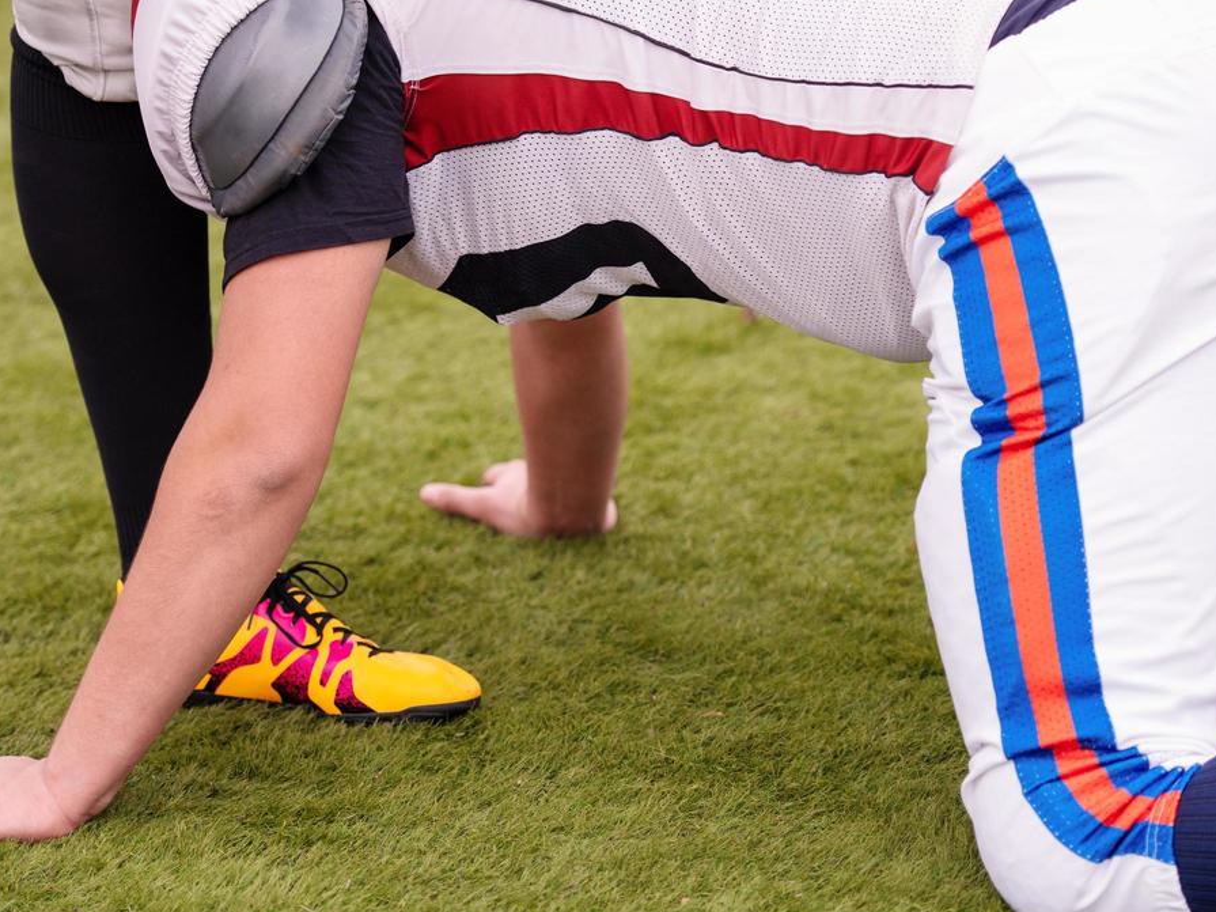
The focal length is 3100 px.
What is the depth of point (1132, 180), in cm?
178.8
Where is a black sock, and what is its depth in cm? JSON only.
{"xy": [112, 273], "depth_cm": 212.0}
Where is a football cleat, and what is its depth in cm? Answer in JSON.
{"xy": [329, 661], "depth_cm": 215.1}
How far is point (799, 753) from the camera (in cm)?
209.4
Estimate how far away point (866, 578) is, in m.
2.39
